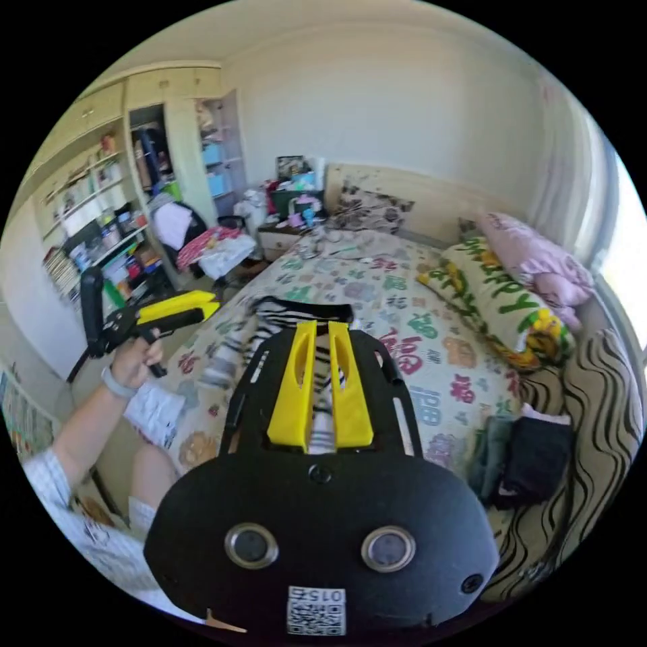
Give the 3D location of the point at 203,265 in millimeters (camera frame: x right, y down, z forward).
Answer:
(-980, -506, 1291)

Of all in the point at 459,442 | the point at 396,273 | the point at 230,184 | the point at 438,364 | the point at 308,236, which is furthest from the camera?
the point at 230,184

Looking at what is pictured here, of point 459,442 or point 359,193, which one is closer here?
point 459,442

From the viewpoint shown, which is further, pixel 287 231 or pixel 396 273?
pixel 287 231

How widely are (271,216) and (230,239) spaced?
31.02 inches

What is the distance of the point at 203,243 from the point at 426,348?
1.97 meters

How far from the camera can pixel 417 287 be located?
1236 mm

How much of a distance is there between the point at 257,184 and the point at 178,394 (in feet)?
9.18

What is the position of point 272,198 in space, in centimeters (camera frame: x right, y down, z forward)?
(-62.7, -155.2, 190.0)

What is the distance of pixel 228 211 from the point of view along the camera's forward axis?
2545 mm

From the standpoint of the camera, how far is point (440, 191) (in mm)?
1427

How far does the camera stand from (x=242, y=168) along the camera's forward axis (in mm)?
2077

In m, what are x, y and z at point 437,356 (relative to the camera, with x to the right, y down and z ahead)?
(0.562, 0.136, 0.849)

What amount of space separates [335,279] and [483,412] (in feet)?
3.89

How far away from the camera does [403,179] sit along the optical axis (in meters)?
1.53

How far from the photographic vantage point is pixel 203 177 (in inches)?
70.30

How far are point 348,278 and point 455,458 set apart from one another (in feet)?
3.96

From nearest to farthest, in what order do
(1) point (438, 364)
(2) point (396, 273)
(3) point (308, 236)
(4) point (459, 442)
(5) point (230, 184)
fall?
(4) point (459, 442) < (1) point (438, 364) < (2) point (396, 273) < (3) point (308, 236) < (5) point (230, 184)

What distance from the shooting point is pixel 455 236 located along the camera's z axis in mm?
1598

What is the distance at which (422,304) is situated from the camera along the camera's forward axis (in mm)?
1113

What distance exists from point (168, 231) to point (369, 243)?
1.87 metres

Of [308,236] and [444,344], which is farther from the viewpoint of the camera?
[308,236]

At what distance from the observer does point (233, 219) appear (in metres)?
1.64
